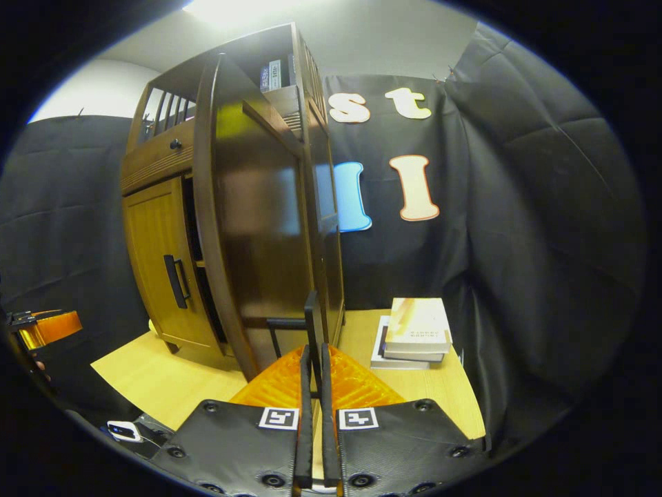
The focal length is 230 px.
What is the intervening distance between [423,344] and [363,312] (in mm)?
412

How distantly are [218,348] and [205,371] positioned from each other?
0.16 meters

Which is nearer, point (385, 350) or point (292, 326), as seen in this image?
point (292, 326)

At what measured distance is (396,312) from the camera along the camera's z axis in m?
0.63

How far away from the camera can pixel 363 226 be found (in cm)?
85.2

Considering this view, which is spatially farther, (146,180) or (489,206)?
(489,206)

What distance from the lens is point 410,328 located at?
536mm

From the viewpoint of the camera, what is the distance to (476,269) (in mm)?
817

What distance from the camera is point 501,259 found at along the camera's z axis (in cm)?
70.3

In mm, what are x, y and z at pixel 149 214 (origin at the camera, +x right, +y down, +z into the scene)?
(-449, -102, 408)

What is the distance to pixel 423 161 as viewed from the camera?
818mm

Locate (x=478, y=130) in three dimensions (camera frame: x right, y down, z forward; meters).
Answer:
(0.641, -0.574, 0.652)

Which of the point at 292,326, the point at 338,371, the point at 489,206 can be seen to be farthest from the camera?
the point at 489,206

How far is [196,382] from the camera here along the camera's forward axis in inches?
16.98

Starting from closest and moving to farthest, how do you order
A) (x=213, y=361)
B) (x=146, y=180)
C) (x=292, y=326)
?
1. (x=292, y=326)
2. (x=146, y=180)
3. (x=213, y=361)

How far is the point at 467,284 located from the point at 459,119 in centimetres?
87.2

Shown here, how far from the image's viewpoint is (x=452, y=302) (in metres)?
0.88

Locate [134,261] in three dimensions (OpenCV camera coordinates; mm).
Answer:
(-568, 38, 451)

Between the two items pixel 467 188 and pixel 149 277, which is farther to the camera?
pixel 467 188

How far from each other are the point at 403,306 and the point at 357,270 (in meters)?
0.28

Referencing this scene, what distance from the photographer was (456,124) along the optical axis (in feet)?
2.44

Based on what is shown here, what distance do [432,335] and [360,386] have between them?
51.4 centimetres

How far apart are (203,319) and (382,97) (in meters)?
1.23
